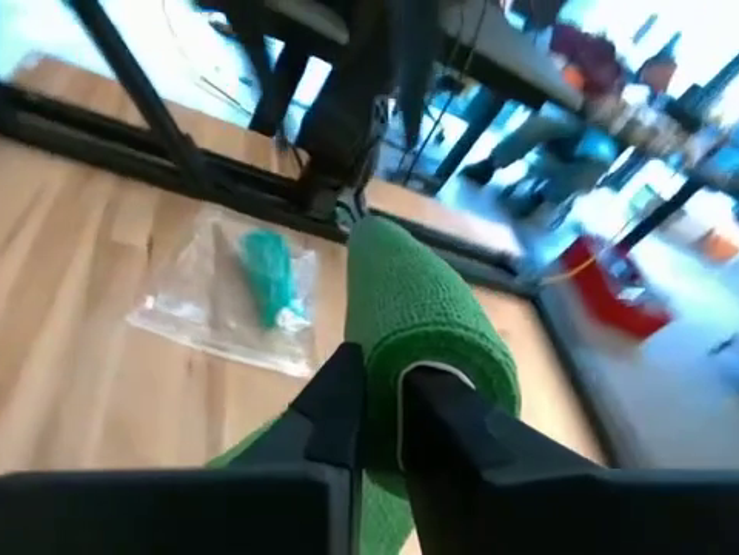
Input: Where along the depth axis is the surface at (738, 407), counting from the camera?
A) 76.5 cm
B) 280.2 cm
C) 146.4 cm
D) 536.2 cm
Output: B
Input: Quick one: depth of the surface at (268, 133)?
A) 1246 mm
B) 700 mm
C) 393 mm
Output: B
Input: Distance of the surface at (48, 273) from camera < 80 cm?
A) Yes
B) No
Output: A
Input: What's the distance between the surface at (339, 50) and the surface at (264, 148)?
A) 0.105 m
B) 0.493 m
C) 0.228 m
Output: C
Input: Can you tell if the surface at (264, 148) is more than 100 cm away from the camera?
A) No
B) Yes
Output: A
